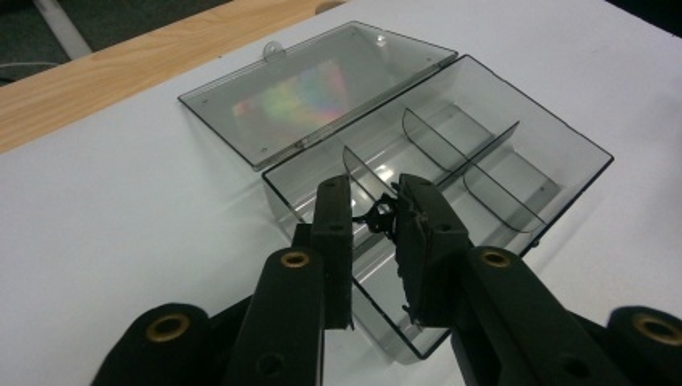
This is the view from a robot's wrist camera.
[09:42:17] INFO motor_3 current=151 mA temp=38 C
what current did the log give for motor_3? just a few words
151 mA
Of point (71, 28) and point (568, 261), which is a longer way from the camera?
Point (71, 28).
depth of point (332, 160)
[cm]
Roughly 23.5cm.
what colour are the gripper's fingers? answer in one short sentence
the gripper's fingers are black.
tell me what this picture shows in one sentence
a black gripper reaches over an open see-through plastic box with compartments, sitting on a white surface.
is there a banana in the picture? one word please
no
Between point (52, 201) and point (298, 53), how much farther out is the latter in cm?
Roughly 8.9cm.
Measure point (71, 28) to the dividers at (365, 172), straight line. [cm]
Roughly 157.0cm.
